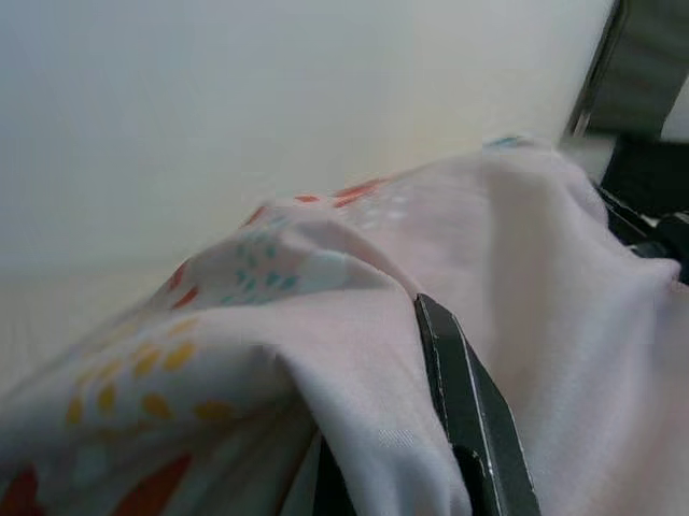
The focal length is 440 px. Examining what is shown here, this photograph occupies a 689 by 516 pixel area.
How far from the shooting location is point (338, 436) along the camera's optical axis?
60 mm

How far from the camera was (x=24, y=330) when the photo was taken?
0.697m

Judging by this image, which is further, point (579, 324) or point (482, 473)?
point (579, 324)

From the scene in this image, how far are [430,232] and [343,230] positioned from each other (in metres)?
0.032

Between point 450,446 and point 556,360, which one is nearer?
point 450,446

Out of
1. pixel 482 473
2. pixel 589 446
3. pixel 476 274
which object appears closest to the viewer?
pixel 482 473

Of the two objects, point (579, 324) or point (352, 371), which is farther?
point (579, 324)

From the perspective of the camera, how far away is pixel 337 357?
6.9 cm

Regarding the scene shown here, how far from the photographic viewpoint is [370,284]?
0.110 m

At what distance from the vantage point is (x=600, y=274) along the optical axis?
116 mm

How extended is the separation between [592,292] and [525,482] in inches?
2.44

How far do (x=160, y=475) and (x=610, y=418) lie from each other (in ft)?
0.314

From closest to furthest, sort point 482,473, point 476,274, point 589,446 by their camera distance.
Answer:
point 482,473 < point 589,446 < point 476,274

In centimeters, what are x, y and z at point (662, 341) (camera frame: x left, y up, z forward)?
(-8.1, -2.1, 11.3)

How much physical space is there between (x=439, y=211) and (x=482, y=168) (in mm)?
30

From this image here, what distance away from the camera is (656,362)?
108 millimetres

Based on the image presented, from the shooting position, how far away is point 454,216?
0.157m

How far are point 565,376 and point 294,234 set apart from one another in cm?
8.6

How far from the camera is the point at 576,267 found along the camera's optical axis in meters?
0.120

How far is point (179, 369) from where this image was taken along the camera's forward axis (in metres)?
0.079

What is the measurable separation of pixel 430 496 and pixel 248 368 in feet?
0.111

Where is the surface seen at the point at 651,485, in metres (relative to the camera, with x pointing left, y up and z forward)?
(-0.057, -0.043, 0.083)

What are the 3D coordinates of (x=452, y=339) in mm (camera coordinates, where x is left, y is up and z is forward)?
(-19, -15, 81)
